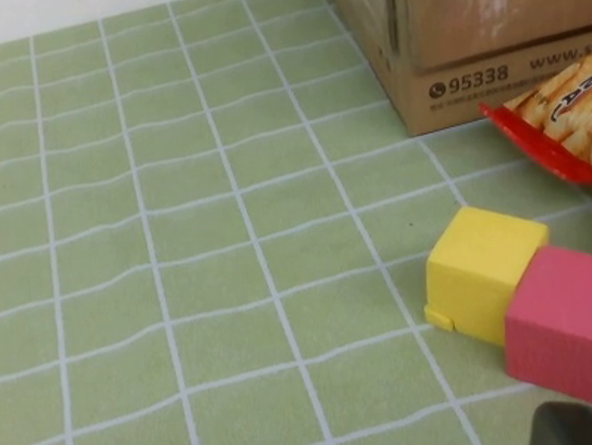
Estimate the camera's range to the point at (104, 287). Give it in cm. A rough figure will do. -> about 41 cm
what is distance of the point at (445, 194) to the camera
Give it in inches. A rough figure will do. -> about 17 in
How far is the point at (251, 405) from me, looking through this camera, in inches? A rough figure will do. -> about 14 in
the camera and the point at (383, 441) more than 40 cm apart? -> no
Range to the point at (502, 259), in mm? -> about 335 mm
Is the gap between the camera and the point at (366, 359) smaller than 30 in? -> yes
